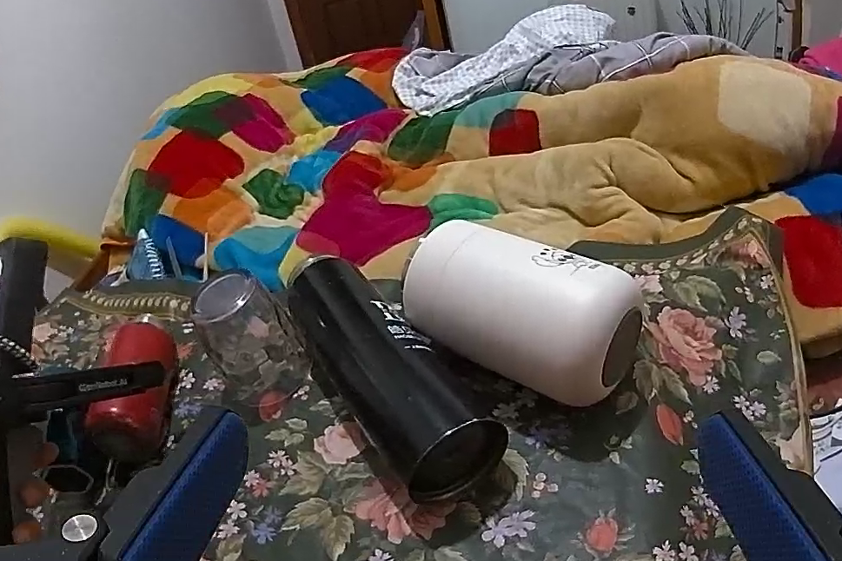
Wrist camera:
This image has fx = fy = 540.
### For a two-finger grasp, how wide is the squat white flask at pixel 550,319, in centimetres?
About 7.8 cm, judging by the image.

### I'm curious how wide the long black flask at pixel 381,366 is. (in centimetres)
About 6.1 cm across.

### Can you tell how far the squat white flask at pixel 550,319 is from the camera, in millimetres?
279 mm, roughly.

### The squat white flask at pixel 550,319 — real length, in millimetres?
146 mm, roughly.

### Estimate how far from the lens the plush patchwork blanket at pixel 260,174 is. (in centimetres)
Its depth is about 85.7 cm.

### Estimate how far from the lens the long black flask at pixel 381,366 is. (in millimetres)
The depth is 295 mm.

